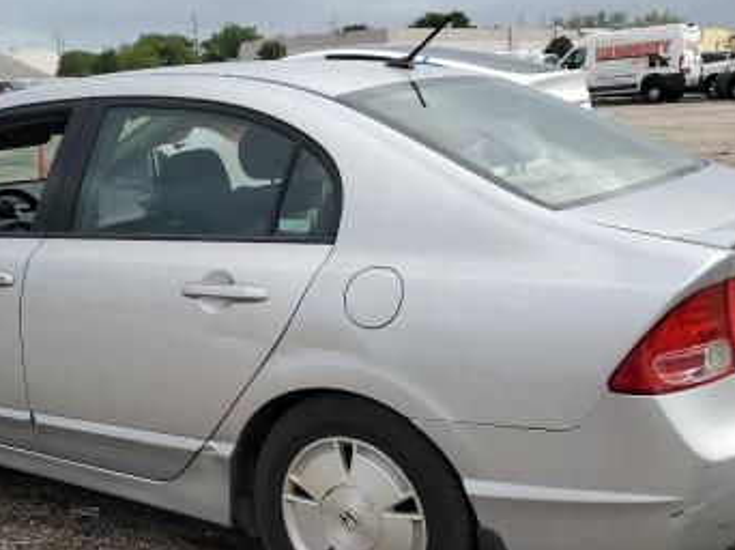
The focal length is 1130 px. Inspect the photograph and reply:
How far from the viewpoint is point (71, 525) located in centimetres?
387

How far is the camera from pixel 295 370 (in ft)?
9.74

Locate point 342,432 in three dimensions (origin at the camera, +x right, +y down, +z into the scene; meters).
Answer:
(-0.06, 0.41, 2.94)

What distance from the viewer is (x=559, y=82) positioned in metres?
11.2

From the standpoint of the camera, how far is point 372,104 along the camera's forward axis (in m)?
3.31

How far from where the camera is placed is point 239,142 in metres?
3.33

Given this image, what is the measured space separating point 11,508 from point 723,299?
2.65 meters

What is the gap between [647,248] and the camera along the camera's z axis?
269 centimetres

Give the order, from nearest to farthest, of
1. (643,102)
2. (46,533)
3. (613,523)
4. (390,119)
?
1. (613,523)
2. (390,119)
3. (46,533)
4. (643,102)

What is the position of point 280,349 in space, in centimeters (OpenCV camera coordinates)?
(-23, 20, 300)

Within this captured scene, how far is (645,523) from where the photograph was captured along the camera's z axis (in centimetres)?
264

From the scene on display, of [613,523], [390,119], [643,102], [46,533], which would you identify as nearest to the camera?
[613,523]

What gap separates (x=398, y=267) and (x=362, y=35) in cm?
7069

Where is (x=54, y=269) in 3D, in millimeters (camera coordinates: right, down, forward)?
(-992, -20, 3513)

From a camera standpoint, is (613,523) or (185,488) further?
(185,488)

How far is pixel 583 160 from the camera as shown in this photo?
3.45 meters

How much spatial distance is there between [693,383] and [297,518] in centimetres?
112

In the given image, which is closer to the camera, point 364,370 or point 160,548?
point 364,370

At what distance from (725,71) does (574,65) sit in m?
4.93

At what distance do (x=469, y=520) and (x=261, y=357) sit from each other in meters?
0.71

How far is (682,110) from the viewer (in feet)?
111

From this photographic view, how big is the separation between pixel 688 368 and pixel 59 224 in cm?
202

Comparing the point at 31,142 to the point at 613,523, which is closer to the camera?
the point at 613,523
